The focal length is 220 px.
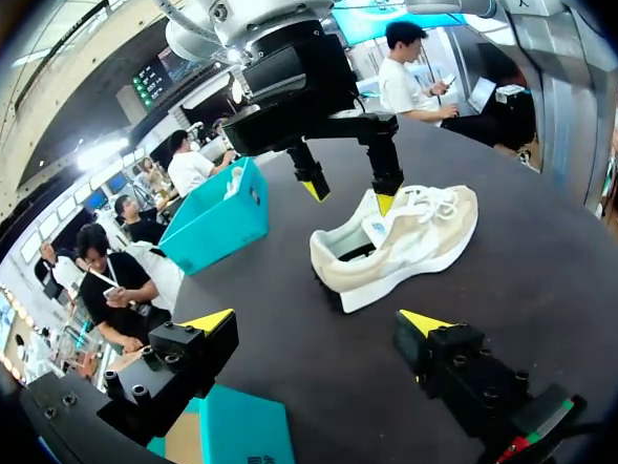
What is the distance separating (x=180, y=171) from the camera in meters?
1.472

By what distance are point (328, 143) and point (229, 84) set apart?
5.877 metres

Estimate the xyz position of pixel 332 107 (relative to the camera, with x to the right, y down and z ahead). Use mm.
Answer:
(17, -94, 148)

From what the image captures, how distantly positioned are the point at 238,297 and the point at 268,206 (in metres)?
0.334

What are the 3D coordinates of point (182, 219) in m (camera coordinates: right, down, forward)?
(-0.446, -0.041, 0.689)

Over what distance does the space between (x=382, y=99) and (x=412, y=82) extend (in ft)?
0.754

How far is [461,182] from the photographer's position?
0.385 m

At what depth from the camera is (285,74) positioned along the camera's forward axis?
12.6cm

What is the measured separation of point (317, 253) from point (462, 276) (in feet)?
0.694

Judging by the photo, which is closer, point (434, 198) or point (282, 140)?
point (282, 140)

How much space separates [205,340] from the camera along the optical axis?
75mm

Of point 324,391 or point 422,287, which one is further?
point 422,287

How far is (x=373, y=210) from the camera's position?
304 mm

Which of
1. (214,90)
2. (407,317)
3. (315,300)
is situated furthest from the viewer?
(214,90)

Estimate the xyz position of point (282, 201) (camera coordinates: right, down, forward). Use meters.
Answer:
(-0.080, -0.094, 0.670)

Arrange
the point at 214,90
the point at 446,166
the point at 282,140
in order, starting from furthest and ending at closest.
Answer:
1. the point at 214,90
2. the point at 446,166
3. the point at 282,140

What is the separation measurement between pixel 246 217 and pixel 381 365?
0.436 m

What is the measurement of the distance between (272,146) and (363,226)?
0.201 metres

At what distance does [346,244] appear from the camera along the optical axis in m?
0.327

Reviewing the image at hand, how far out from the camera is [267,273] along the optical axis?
45.9cm

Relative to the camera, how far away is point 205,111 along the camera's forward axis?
16.664 feet

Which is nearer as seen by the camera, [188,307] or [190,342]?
[190,342]

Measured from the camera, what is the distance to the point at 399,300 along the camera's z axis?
0.938 feet
